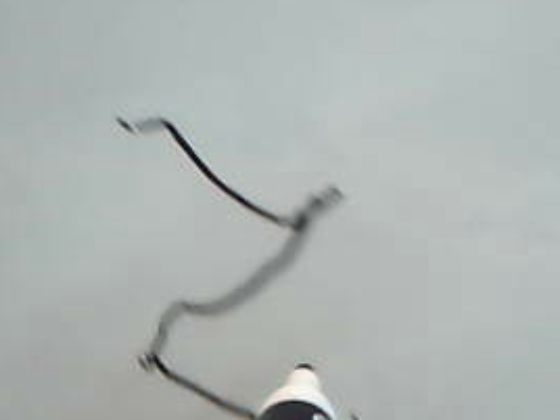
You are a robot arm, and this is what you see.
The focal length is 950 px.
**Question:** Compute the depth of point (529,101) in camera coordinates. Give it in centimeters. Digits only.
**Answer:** 19.5

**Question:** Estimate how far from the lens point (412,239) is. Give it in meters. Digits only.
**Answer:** 0.220

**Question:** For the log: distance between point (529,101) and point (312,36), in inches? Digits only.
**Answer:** 2.1

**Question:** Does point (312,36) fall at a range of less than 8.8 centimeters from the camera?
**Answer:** no

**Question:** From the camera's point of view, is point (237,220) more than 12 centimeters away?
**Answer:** yes

